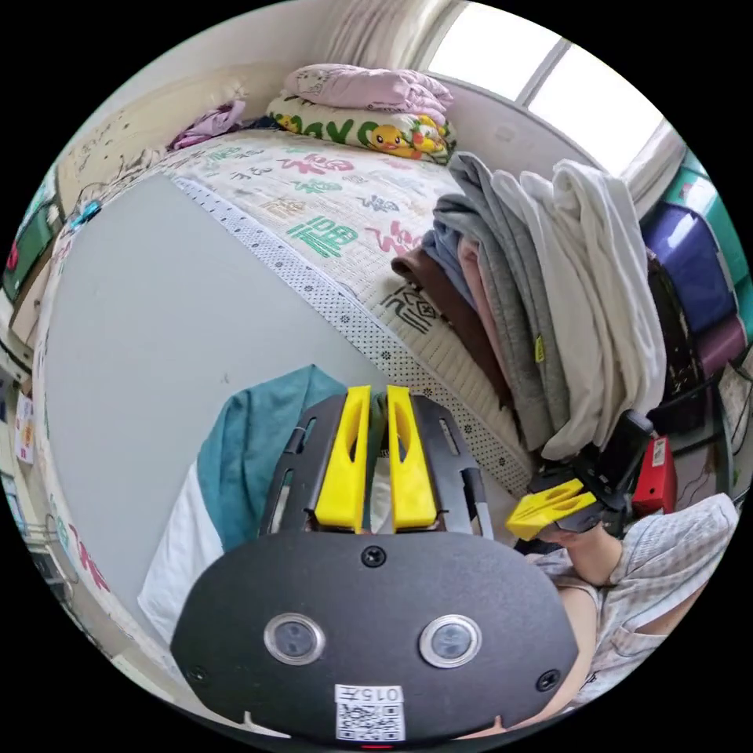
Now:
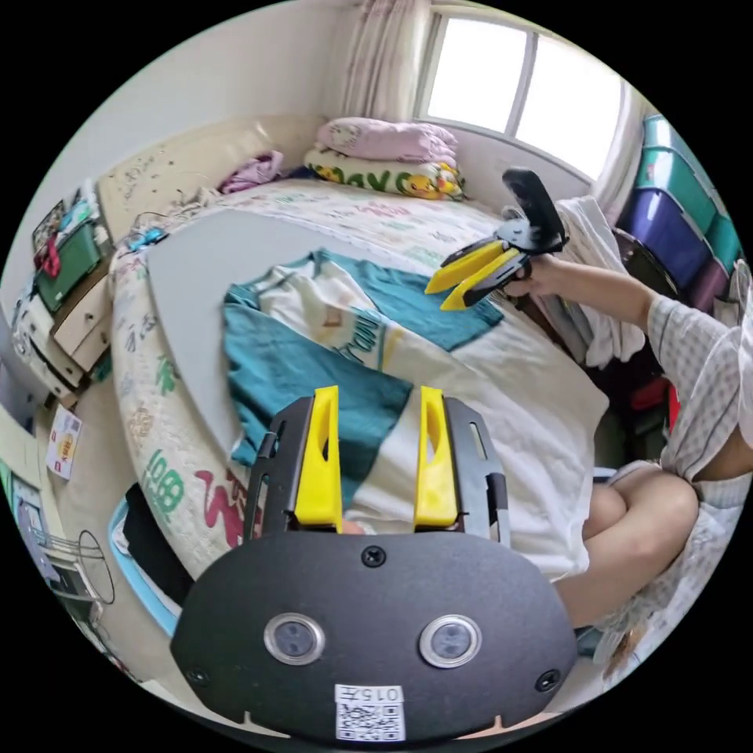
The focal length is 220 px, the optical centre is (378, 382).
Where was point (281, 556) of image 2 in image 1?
on the gripper
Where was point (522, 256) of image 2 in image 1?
moved
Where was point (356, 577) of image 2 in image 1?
on the gripper
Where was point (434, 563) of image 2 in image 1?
on the gripper
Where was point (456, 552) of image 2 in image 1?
on the gripper
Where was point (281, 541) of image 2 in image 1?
on the gripper
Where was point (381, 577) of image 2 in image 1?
on the gripper
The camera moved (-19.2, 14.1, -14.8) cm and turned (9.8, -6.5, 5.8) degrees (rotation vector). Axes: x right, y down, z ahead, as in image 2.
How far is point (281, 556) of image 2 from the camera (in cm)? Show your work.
Same point in image 1: it moves with the camera, so can't triangulate
Depth ≈ 4.2 cm
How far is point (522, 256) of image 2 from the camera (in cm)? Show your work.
Same point in image 1: it moved, so can't triangulate
Depth ≈ 18.6 cm
